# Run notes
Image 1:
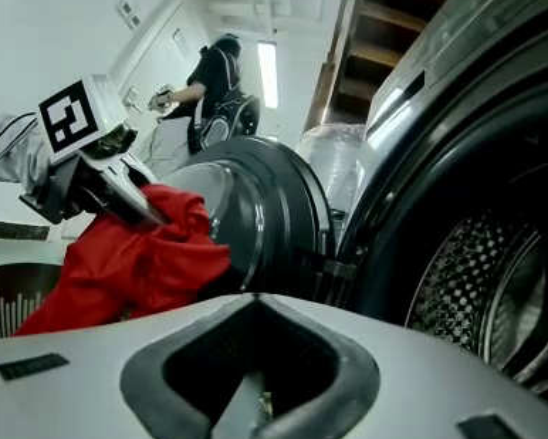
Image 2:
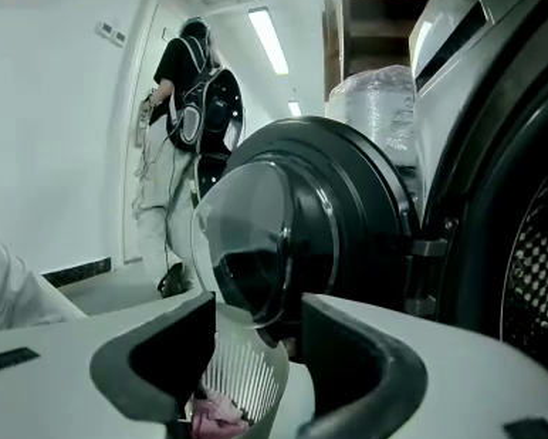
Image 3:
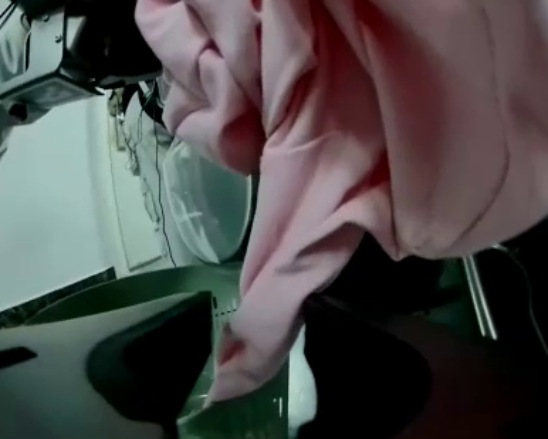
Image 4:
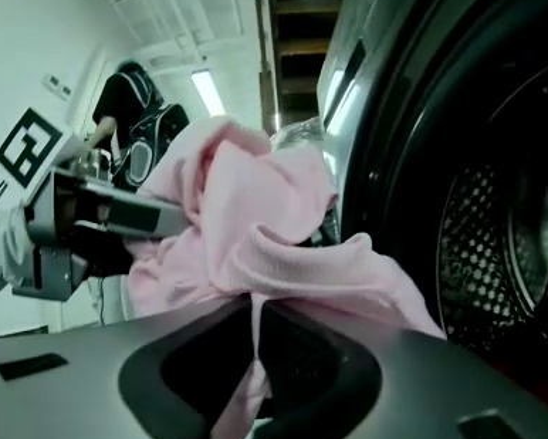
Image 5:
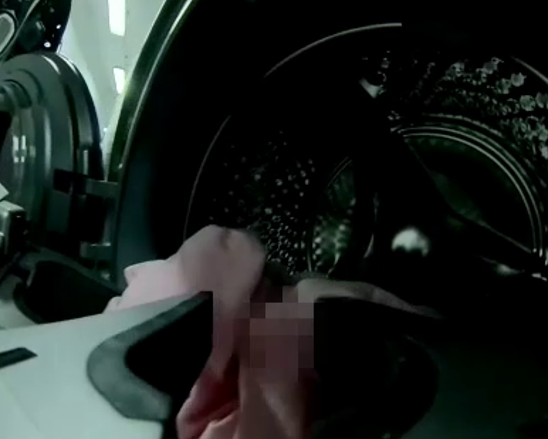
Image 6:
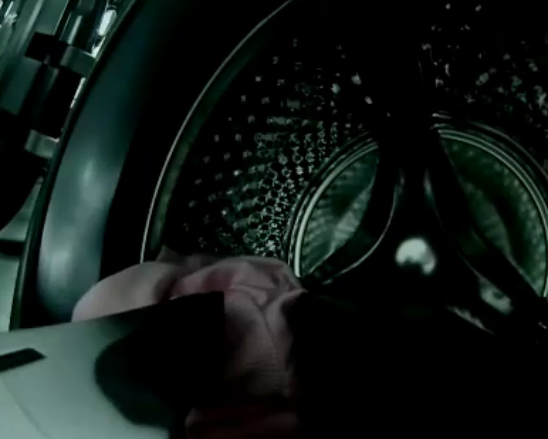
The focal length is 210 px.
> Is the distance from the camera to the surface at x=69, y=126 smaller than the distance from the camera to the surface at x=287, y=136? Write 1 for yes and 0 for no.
1
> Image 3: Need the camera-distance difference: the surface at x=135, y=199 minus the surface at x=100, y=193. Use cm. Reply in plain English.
25.6cm farther.
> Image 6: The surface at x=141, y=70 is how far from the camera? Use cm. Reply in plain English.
Roughly 11.6cm from the viewpoint.
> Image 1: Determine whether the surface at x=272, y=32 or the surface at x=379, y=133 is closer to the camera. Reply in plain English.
Pretty sure it's the surface at x=379, y=133.
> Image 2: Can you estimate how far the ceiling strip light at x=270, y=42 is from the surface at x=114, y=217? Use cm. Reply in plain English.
Close to 228.7cm.
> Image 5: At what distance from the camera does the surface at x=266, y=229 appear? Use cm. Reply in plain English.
It's 49.0cm away.
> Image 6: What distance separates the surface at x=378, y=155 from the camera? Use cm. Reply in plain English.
Depth: 40.7cm.
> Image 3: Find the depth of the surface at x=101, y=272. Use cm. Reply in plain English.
Its depth is about 104.6cm.
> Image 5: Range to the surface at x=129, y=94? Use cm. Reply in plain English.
Its depth is about 19.0cm.
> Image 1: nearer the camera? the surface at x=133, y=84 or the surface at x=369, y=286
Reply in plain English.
The surface at x=369, y=286 is in front.
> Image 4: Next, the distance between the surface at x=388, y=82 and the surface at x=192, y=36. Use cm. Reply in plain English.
I'd say 208.6cm.
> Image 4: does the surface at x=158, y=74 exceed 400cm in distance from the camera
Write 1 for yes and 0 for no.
0
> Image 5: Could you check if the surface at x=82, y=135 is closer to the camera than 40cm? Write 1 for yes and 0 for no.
1
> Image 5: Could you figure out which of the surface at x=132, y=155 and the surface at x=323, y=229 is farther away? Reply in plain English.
The surface at x=323, y=229 sits farther back.
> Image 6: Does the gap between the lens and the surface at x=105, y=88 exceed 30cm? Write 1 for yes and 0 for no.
0
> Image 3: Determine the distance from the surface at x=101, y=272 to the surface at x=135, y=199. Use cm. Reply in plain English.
About 52.9cm apart.
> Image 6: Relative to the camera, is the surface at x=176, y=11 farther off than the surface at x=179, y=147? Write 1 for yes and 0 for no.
0
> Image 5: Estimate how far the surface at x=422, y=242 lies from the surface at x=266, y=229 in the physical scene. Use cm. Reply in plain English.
Somewhere around 33.5cm.
